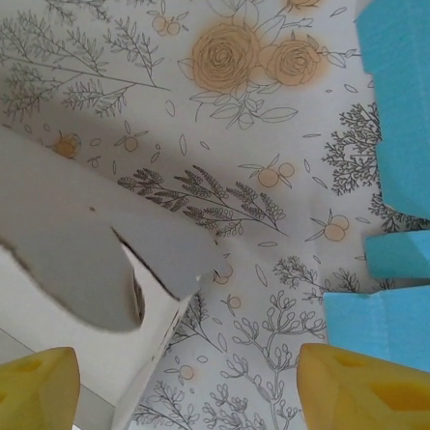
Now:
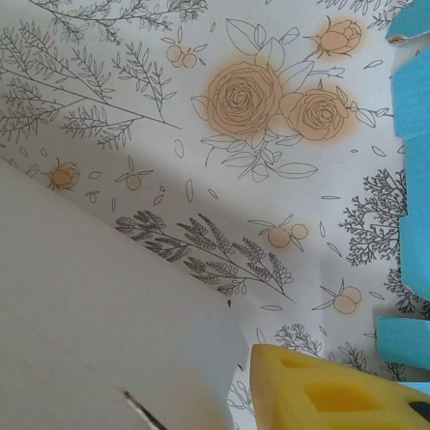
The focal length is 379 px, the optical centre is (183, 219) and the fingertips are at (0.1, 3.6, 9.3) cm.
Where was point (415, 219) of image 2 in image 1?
[389, 143]
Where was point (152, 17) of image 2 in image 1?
out of view
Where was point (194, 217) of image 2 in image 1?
[189, 169]
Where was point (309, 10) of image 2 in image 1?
out of view
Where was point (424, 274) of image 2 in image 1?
[402, 191]
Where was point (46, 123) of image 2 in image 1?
[47, 100]
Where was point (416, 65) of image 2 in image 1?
[376, 6]
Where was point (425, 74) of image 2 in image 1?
[384, 13]
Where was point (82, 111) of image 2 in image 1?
[80, 85]
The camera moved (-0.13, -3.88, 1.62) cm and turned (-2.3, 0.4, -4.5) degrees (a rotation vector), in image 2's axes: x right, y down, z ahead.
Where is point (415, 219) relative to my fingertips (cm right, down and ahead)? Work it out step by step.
Same point in image 1: (389, 143)
Lens distortion: small
Without the rotation = (389, 143) rotated by (2.3, -0.4, 4.5) degrees = (393, 144)
Shift in y = 144 - 219 = -75 px
Pixels from centre = 144 - 219 = -75 px
Depth = (focal length * move down - pixels from centre * move ahead) / shift = (379 * (-3.88) - (-75) * 1.62) / (-75) = (-1470.52 - (-121.5)) / (-75) = -1349.02 / (-75) = 18.0 cm
Right of the camera ~ 11.2 cm
Down from the camera ~ 0.0 cm
From the fingertips = (right, down, depth) - fingertips = (11.2, 0.0, 18.0) - (0.1, 3.6, 9.3) = (11.1, -3.6, 8.7) cm
Would the fingertips close on that exact spot? no
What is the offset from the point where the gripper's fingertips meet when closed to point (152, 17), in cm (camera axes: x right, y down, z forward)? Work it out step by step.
Same point in image 1: out of view, so can't triangulate
Depth by eye ~ 21.8 cm
Right of the camera = (x - centre x) * depth / focal length = (152 - 183) * 21.8 / 379 = -1.8 cm
Down from the camera = (y - centre y) * depth / focal length = (17 - 219) * 21.8 / 379 = -11.6 cm
From the fingertips = (right, down, depth) - fingertips = (-1.8, -11.6, 21.8) - (0.1, 3.6, 9.3) = (-1.9, -15.2, 12.5) cm
Would the fingertips close on that exact spot? no
